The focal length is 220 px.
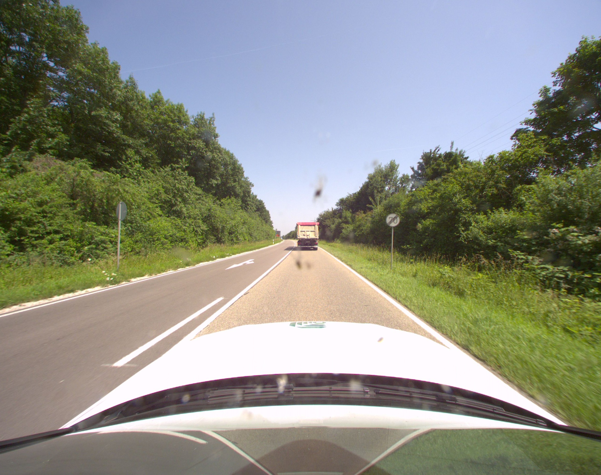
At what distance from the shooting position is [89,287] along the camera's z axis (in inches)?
272

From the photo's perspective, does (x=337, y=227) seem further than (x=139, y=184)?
Yes

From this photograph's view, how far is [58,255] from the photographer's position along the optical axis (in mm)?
9873

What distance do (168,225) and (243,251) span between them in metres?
7.93

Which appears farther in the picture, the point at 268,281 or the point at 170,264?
the point at 170,264

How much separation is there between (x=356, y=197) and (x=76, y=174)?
148 feet

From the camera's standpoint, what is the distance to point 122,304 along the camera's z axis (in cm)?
524

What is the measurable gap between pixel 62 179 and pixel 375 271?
16866 millimetres

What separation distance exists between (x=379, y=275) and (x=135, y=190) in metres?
17.4

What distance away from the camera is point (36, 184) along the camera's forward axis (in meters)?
10.9

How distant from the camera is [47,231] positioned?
10071 millimetres

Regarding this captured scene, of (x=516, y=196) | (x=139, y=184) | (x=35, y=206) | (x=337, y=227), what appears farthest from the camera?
(x=337, y=227)

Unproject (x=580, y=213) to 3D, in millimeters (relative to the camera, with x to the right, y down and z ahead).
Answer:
(7841, -644, 6391)

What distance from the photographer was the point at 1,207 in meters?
9.10

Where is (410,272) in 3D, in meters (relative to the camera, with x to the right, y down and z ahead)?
(4.24, 1.44, 9.02)

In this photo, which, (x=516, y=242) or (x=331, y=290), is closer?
(x=331, y=290)

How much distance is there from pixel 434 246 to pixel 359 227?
63.4 feet

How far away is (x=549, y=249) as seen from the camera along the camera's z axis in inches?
257

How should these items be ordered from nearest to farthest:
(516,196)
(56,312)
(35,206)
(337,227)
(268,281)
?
(56,312), (268,281), (35,206), (516,196), (337,227)

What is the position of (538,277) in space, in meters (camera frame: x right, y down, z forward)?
(6.00, 1.04, 5.76)

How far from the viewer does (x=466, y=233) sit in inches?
377

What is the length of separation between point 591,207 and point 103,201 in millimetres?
23145

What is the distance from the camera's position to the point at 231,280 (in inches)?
314
